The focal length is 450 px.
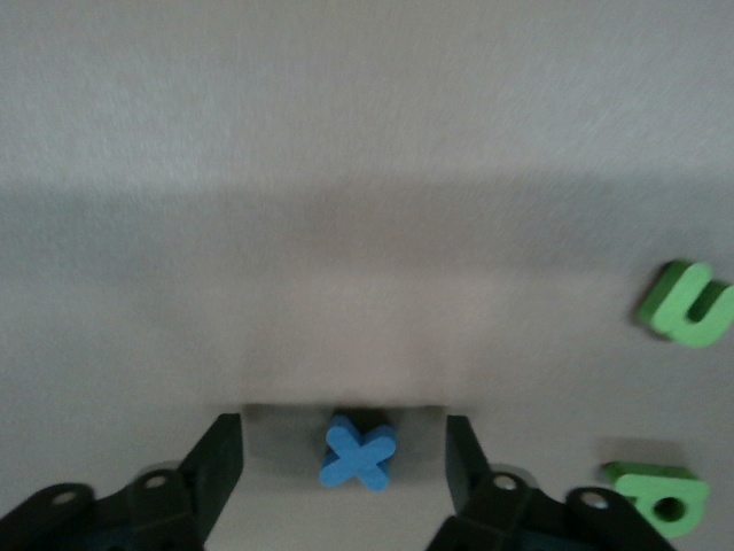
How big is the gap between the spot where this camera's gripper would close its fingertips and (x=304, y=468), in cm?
1.5

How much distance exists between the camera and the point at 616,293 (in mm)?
145

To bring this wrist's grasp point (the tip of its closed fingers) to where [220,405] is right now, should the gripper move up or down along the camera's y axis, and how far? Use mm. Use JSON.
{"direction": "up", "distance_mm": 19}

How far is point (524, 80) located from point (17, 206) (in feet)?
0.533

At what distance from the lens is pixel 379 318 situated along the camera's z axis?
0.147 m

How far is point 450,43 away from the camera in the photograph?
0.425ft

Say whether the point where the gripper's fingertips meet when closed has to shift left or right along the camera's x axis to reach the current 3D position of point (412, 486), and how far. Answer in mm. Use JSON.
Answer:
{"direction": "right", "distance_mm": 25}

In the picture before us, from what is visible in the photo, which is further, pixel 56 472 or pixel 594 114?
pixel 56 472

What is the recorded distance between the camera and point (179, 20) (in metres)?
0.129

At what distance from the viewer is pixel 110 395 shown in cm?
15.4

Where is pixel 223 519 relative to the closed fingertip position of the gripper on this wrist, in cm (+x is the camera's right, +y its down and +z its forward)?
(-4.5, 2.7, 0.0)

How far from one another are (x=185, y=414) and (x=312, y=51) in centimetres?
12.7

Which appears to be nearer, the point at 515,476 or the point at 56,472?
the point at 515,476

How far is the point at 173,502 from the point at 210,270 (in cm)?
7.0

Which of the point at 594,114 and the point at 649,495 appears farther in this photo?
the point at 649,495

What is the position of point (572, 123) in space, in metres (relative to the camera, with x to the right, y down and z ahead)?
(0.061, -0.048, 0.134)

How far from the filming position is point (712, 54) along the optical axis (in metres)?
0.130

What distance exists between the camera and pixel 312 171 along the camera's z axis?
0.138 metres

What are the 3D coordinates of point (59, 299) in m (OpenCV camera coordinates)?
(-0.104, 0.006, 0.147)

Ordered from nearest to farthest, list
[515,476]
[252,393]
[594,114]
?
[515,476], [594,114], [252,393]

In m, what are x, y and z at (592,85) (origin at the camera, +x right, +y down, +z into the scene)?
(0.066, -0.058, 0.132)

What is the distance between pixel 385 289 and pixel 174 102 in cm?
8.7

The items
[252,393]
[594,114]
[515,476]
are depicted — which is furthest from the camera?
[252,393]

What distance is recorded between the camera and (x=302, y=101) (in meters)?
0.133

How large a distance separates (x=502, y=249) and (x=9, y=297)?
16.3 cm

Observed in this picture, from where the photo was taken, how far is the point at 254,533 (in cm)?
16.6

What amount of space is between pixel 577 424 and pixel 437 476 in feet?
0.174
